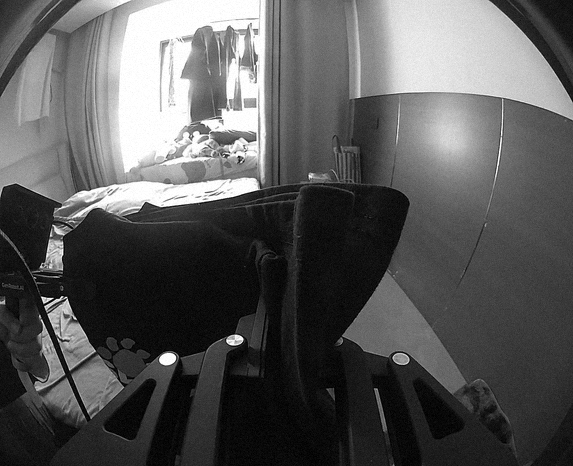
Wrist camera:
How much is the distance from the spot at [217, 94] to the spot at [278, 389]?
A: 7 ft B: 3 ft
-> A: 7 ft
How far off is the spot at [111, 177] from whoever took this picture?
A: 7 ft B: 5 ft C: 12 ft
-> B: 5 ft
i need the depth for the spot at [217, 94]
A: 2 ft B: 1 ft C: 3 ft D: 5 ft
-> D: 5 ft
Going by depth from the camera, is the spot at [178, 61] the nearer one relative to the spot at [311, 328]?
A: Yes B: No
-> B: No
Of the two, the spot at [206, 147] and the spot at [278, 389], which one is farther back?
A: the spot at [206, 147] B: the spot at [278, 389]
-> A: the spot at [206, 147]
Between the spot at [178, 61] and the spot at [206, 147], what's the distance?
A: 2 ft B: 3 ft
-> B: 3 ft
